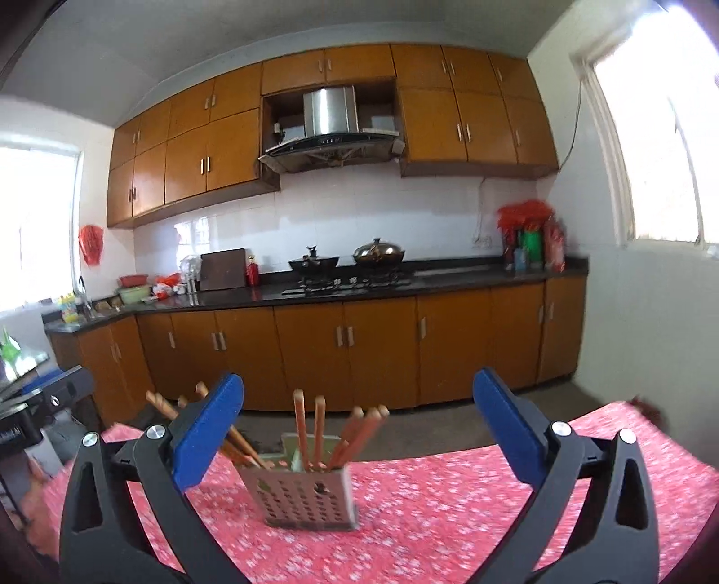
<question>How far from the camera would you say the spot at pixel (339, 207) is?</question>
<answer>194.5 cm.</answer>
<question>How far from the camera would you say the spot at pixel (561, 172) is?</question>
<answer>143.6 cm.</answer>
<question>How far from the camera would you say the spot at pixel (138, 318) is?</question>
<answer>154.2 cm.</answer>
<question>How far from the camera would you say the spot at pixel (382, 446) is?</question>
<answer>129.3 cm.</answer>
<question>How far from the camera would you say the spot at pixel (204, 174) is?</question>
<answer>156.8 cm.</answer>
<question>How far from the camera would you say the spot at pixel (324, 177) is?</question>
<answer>191.9 cm.</answer>
